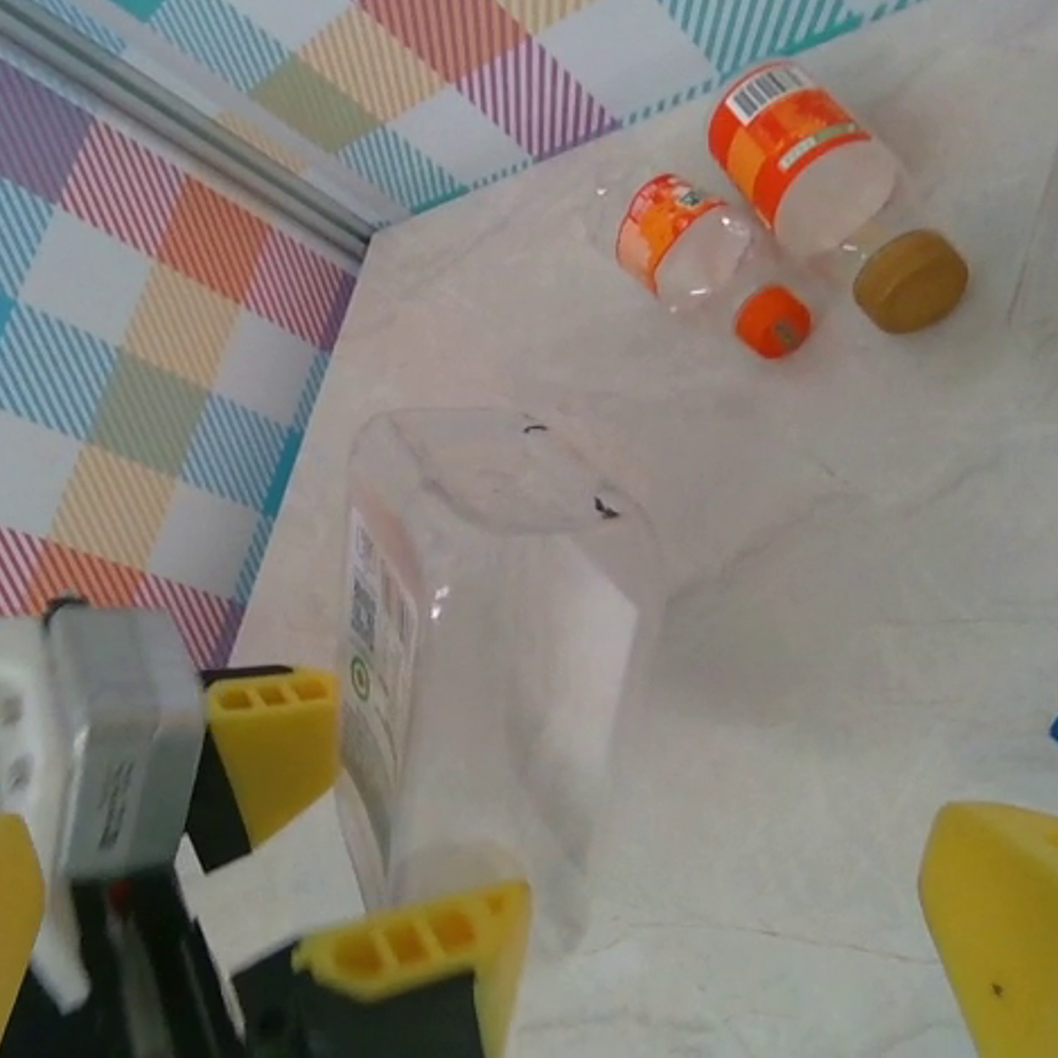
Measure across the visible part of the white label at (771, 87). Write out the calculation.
True span ≈ 3.7 cm
Edges: (731, 110), (802, 70)
Span in pixels = √((802 - 731)² + (110 - 70)²) = 81 px
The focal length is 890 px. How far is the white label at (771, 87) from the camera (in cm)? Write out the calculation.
Distance from the camera = focal length · true span / span in pixels = 890 · 3.7 / 81 = 40.7 cm
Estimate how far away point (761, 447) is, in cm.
42.1
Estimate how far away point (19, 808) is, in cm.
16.7
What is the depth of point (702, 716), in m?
0.40
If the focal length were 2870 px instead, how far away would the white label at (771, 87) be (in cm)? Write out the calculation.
Distance from the camera = focal length · true span / span in pixels = 2870 · 3.7 / 81 = 131.1 cm
